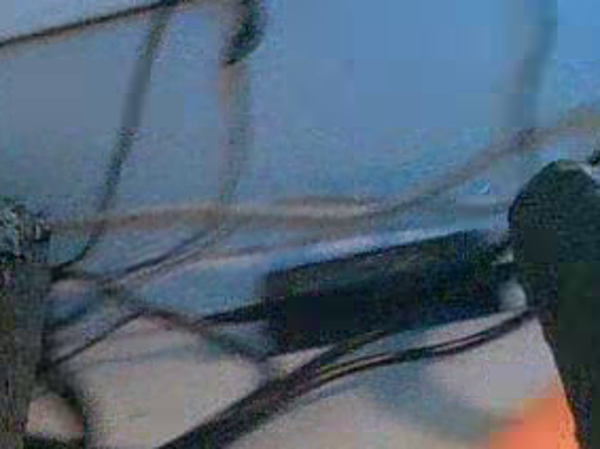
For the surface at (210, 37) versus the surface at (225, 420), closer to the camera is the surface at (225, 420).
The scene depth at the surface at (13, 310) is 8.8 centimetres.
Measured from the camera, the surface at (437, 223) is 49.1 centimetres away.
The picture puts the surface at (166, 322) at a depth of 51.6 centimetres.
The depth of the surface at (130, 142) is 50.9 centimetres.
